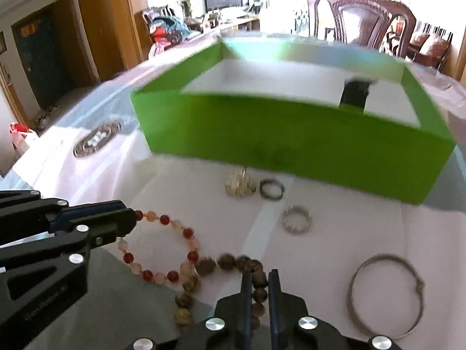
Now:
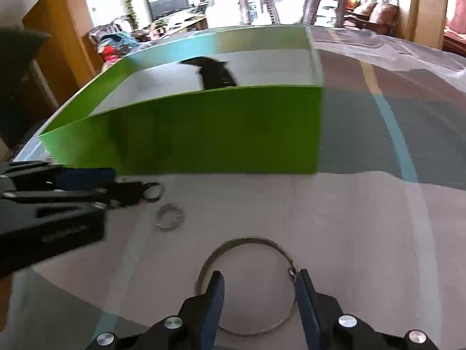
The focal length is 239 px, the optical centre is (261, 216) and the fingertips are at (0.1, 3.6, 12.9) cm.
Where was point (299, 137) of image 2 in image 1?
[423, 175]
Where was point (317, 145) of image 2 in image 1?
[432, 184]
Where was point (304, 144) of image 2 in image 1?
[423, 181]
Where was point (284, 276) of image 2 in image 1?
[411, 292]
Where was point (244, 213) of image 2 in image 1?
[372, 231]
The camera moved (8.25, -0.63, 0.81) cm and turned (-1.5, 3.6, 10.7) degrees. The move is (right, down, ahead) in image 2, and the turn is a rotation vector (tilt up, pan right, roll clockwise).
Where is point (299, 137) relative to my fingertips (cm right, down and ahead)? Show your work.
Same point in image 1: (423, 175)
Lens distortion: too large to triangulate
Depth ≈ 15.0 cm
Right of the camera ≈ 2.5 cm
Down from the camera ≈ -5.2 cm
From the fingertips = (right, down, depth) - fingertips = (2.5, -5.2, 15.0) - (0.1, 3.6, 12.9) = (2.4, -8.8, 2.1) cm
Between the fingers? no
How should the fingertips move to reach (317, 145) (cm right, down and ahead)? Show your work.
Same point in image 1: (432, 184)
Lens distortion: too large to triangulate
Depth ≈ 15.4 cm
Right of the camera ≈ 3.8 cm
Down from the camera ≈ -4.8 cm
From the fingertips = (right, down, depth) - fingertips = (3.8, -4.8, 15.4) - (0.1, 3.6, 12.9) = (3.7, -8.4, 2.5) cm
Between the fingers? no
